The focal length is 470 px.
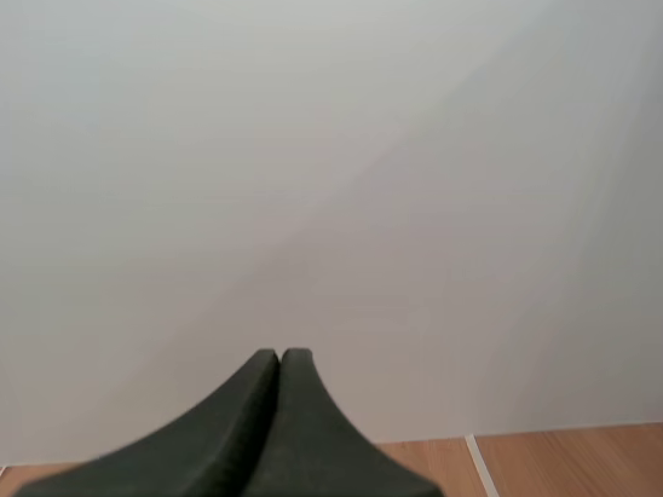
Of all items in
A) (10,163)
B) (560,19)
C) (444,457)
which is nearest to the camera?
(560,19)

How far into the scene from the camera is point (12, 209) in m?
0.520

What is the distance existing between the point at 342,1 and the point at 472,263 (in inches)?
12.27

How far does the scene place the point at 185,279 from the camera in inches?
21.49

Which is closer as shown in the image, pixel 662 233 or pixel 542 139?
pixel 542 139

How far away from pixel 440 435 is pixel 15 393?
0.546 meters

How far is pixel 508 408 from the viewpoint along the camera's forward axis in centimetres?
59.3

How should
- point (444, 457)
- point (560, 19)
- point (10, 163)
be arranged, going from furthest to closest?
point (444, 457), point (10, 163), point (560, 19)

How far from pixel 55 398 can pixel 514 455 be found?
1.895ft

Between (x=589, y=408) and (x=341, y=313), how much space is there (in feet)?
1.124

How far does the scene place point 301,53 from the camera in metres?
0.470

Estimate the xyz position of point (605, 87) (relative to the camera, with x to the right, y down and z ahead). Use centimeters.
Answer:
(28.8, -17.0, 48.5)

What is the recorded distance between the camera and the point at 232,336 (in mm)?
567

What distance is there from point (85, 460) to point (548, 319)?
0.623 metres

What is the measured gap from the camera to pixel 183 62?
1.548 feet

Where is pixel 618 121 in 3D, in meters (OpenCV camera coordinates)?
(0.309, -0.137, 0.495)

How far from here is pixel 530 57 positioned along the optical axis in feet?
1.554

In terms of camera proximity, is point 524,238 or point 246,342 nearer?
point 524,238

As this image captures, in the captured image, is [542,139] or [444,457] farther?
[444,457]

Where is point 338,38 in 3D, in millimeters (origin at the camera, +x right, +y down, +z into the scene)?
(7, -211, 466)

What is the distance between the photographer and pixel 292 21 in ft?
1.511

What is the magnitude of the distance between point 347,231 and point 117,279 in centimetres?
27.4

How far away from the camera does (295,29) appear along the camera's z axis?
463mm
